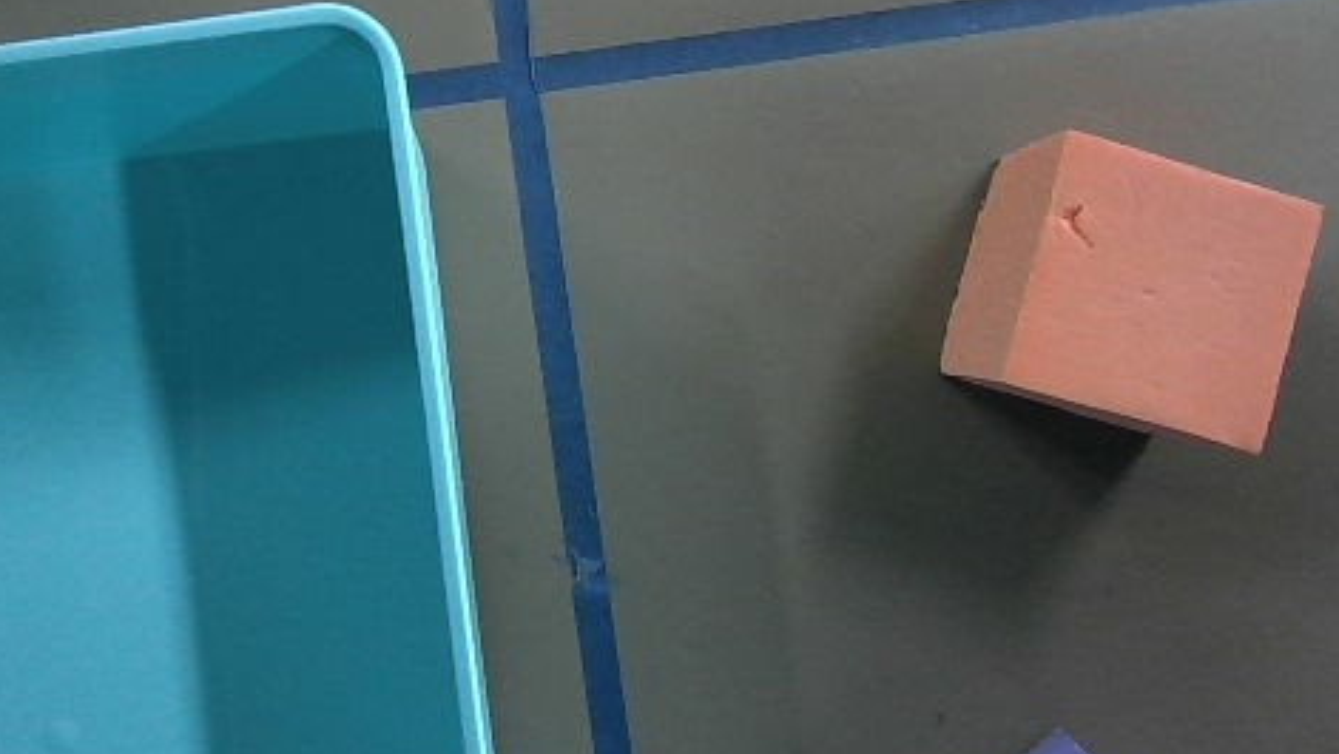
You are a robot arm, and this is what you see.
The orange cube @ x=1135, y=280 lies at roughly 306 millimeters from the camera.
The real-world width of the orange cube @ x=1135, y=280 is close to 78 millimeters.
